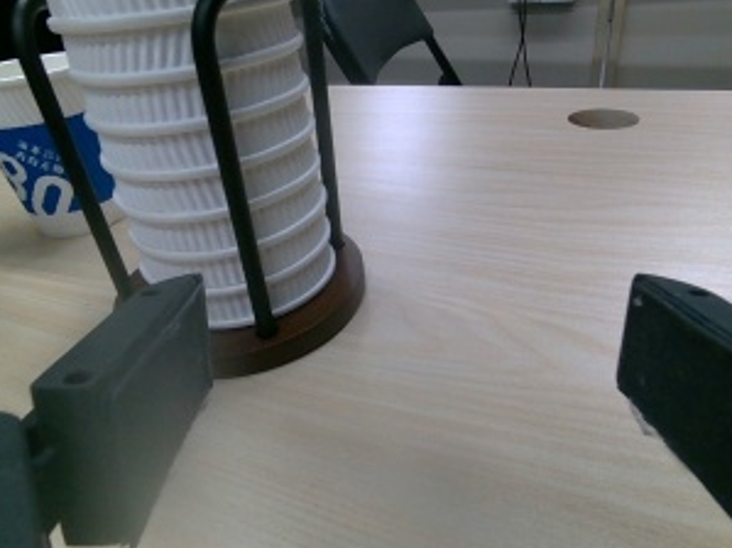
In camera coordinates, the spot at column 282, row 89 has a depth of 17.3 centimetres.
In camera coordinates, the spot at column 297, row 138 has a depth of 18.3 centimetres.
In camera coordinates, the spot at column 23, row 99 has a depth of 26.2 centimetres.
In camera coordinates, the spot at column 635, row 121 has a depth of 38.2 centimetres.
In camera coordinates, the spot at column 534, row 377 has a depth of 18.0 centimetres.
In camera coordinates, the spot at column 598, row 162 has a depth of 32.5 centimetres.
